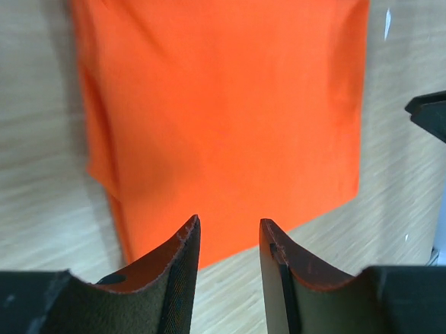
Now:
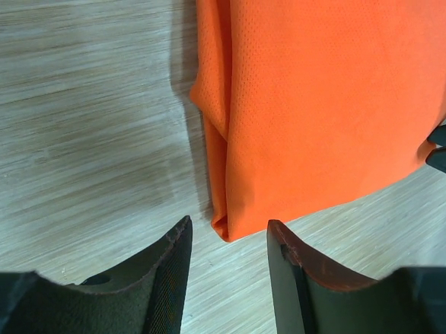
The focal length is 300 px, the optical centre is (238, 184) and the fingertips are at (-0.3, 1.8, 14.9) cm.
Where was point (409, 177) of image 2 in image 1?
[332, 220]
